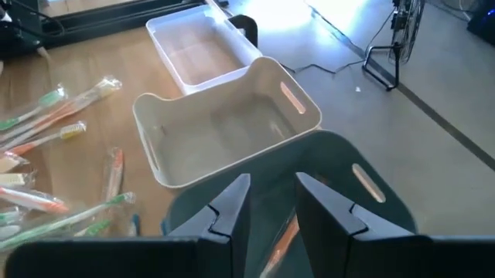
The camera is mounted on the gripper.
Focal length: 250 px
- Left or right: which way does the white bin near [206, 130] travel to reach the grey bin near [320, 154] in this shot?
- Right.
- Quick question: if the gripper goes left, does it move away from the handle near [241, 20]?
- Nope.
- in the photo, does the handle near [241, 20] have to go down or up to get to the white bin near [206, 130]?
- Down.
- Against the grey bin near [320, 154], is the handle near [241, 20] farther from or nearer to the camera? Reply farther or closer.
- Farther.
